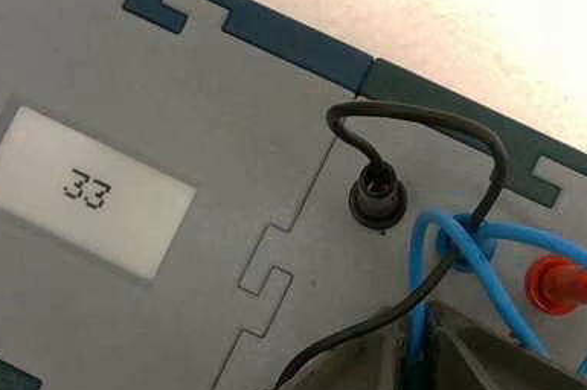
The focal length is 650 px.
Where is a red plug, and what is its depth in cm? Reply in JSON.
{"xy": [561, 287], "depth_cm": 14.7}
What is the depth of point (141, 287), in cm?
15.6
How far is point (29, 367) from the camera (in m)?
0.155
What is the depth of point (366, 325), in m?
0.123
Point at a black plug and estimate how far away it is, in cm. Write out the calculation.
Position in the image: (377, 195)
Edges: (349, 196), (406, 196)
Size in the image = 406 − 349 = 57 px
Actual size ≈ 1.3 cm
Distance = focal length × actual size / size in the image = 650 × 1.3 / 57 = 14.8 cm
